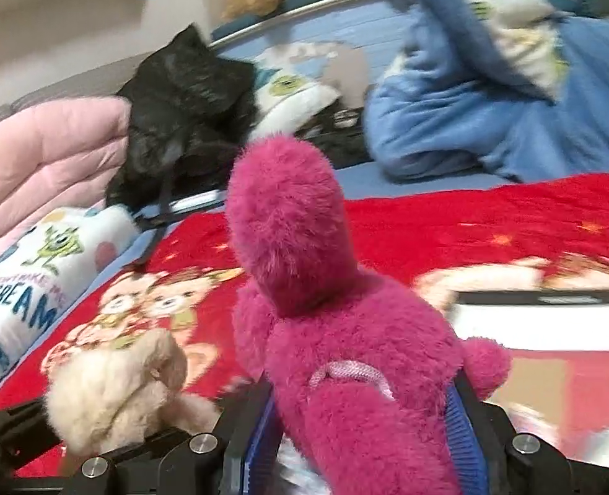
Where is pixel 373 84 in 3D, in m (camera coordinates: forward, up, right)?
(1.160, 0.539, 0.212)

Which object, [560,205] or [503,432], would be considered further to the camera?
[560,205]

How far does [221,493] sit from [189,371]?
364mm

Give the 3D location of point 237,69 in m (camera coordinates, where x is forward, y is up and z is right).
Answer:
(1.245, 0.633, -0.255)

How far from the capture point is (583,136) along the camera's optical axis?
0.492 metres

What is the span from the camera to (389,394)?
86mm

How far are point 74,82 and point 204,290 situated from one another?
1288 millimetres

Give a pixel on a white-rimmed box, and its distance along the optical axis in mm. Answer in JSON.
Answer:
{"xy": [580, 347], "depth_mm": 235}

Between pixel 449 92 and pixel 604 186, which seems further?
pixel 449 92

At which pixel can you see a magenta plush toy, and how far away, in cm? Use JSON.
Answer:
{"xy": [352, 379], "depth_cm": 8.9}

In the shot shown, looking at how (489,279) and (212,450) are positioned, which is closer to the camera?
(212,450)

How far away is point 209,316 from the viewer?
0.488 meters

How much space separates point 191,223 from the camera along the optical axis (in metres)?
0.831

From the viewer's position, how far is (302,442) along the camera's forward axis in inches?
3.54

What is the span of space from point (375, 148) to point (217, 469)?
70.9 cm

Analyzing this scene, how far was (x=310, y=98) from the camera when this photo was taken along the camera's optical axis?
3.894ft

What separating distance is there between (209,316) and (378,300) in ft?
1.404

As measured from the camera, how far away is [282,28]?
1.207m

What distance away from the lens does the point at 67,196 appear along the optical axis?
103.1 centimetres
